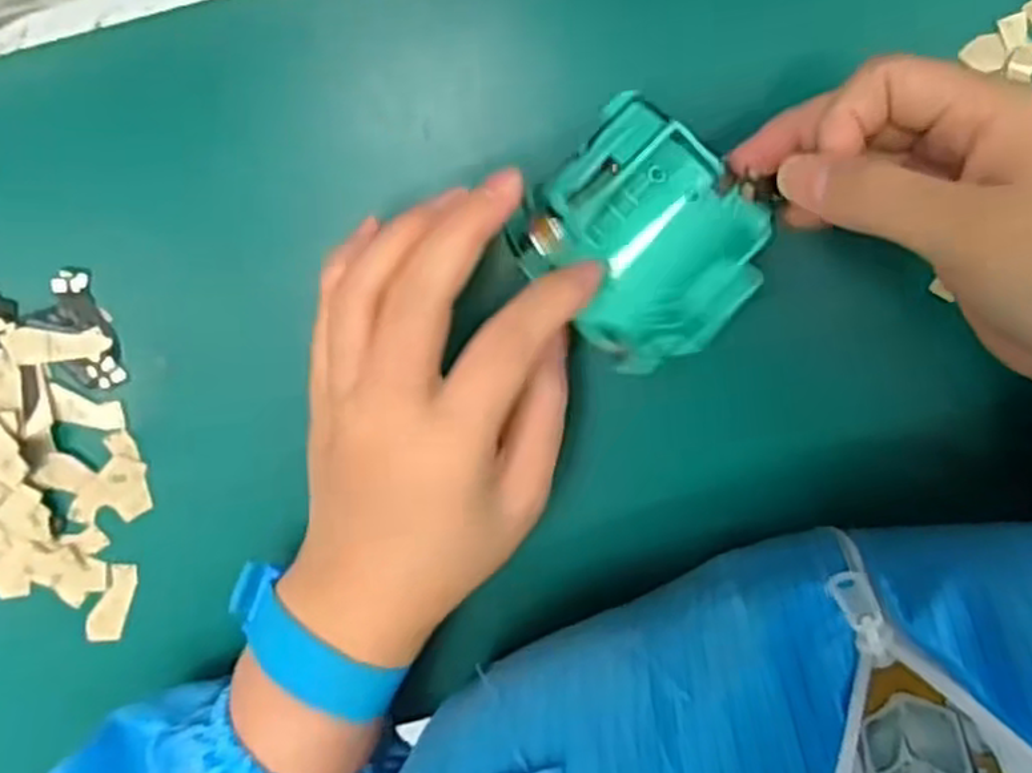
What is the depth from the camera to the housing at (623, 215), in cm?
32.0
